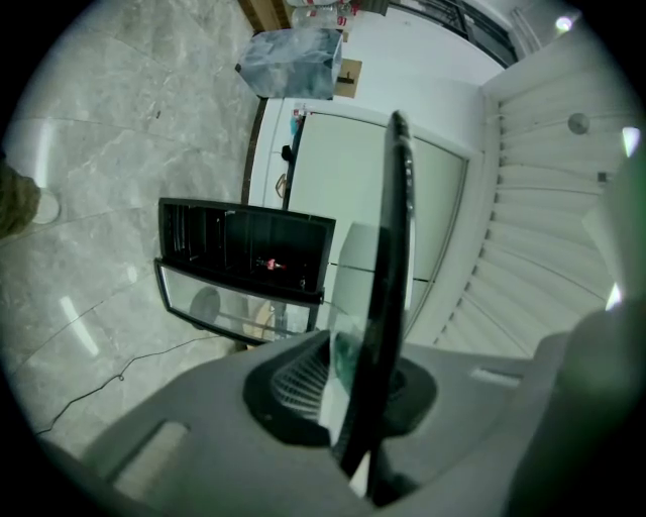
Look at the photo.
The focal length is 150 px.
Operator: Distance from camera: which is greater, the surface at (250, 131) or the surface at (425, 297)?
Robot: surface at (425, 297)
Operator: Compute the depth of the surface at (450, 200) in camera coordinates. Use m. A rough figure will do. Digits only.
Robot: 1.8
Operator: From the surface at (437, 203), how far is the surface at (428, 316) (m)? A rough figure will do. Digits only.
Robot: 1.7
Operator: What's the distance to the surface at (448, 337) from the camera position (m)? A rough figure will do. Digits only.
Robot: 1.9
